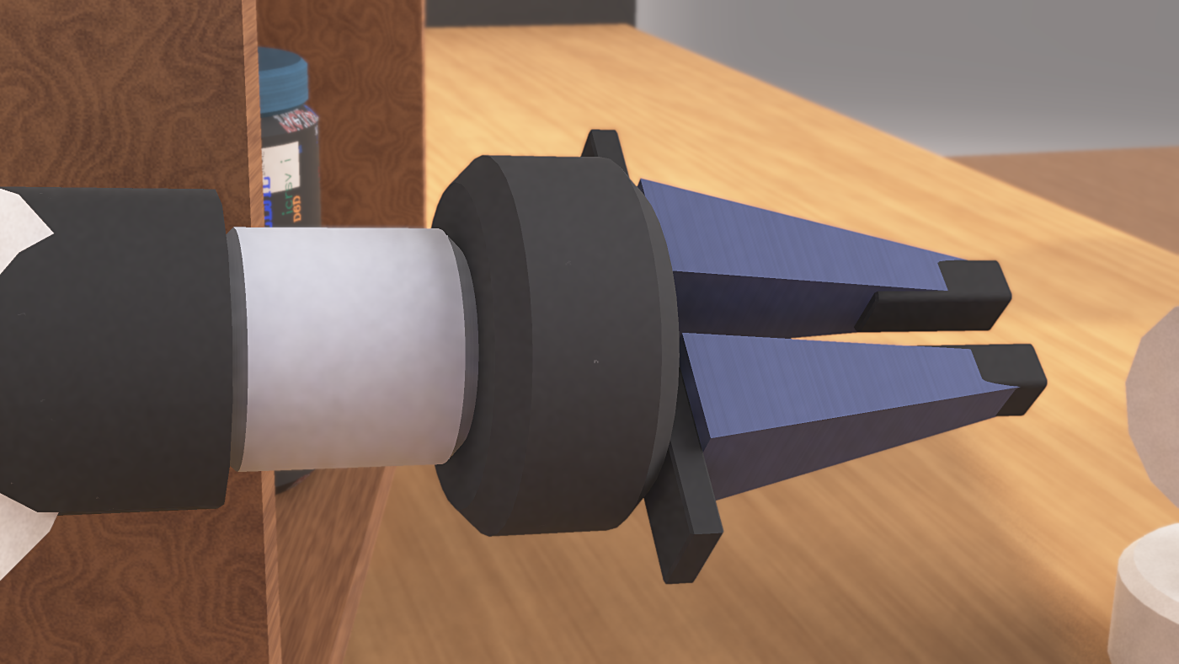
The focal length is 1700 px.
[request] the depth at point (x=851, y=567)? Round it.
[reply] 57 centimetres.
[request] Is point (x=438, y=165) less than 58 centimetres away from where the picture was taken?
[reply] No.
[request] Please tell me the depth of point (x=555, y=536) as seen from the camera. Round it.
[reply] 59 centimetres.
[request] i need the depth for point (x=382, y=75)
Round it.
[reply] 73 centimetres.
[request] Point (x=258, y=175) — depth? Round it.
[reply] 35 centimetres.
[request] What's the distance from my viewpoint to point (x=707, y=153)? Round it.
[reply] 123 centimetres.
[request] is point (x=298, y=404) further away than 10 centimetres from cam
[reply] Yes.
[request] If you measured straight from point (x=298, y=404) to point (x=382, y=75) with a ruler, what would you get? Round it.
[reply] 47 centimetres.
